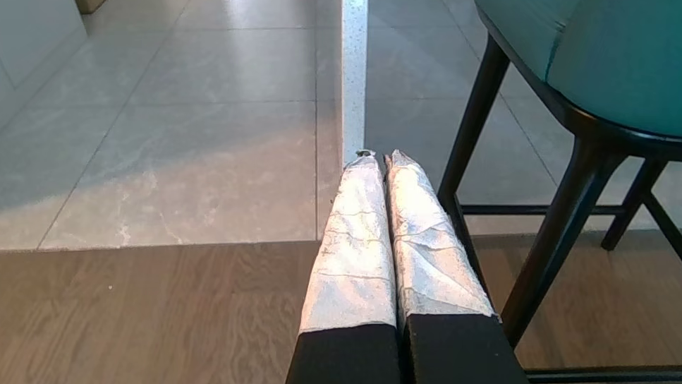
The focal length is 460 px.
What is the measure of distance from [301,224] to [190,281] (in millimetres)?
271

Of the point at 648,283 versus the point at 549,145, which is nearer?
the point at 648,283

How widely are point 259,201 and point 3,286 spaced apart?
55.0 cm

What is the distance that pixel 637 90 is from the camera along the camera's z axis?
1.116 feet

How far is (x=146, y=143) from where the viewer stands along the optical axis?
128.9cm

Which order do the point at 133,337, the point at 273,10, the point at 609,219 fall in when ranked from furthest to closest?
the point at 273,10 → the point at 609,219 → the point at 133,337

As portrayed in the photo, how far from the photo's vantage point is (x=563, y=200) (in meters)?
0.473

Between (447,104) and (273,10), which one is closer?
(447,104)

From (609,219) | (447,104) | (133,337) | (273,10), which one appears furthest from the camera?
(273,10)

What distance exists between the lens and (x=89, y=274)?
939 millimetres

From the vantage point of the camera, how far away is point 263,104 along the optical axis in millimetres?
1466

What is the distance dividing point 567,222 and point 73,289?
2.968 ft

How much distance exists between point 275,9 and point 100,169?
3.895 ft

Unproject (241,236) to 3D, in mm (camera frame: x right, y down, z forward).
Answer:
(-221, 99, 1022)

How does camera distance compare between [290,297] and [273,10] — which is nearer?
[290,297]

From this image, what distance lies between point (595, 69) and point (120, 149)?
4.004ft

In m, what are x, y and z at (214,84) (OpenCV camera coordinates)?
(-0.431, -0.367, 1.566)

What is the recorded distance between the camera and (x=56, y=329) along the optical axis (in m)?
0.847

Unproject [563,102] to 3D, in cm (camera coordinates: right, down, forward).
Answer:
(19.7, -7.9, 40.2)

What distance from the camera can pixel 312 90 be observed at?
153.2 centimetres

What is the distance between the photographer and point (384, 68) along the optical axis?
1.608m

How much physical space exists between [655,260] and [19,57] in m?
1.821

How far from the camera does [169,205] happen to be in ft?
3.592
